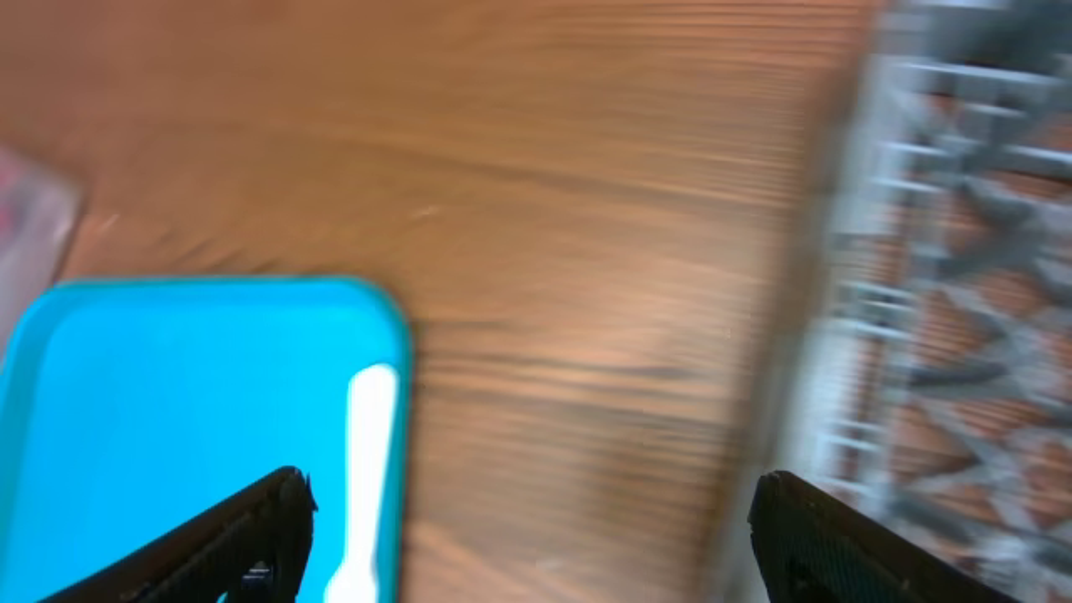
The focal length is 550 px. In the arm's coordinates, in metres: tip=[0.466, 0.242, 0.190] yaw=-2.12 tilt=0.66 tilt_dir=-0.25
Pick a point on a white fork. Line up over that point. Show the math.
White fork: at (374, 384)
Going straight down, the gripper lands at: (615, 438)
Error right in the picture ≈ -0.137 m
Error up in the picture ≈ 0.026 m
Picture right, in the arm's axes = (cos(yaw), sin(yaw)) = (cos(-2.12), sin(-2.12)) = (-0.522, -0.853)
Picture up, in the arm's axes = (-sin(yaw), cos(yaw)) = (0.853, -0.522)
Move = error right × picture right + error up × picture up = -0.137 × (-0.522, -0.853) + 0.026 × (0.853, -0.522) = (0.094, 0.103) m
Goal = tip + move = (0.466, 0.242) + (0.094, 0.103) = (0.560, 0.345) m
Length of the move = √(0.094² + 0.103²) = 0.139 m
Lined up already (within 0.02 m)? 0.139 ≥ 0.02, so no
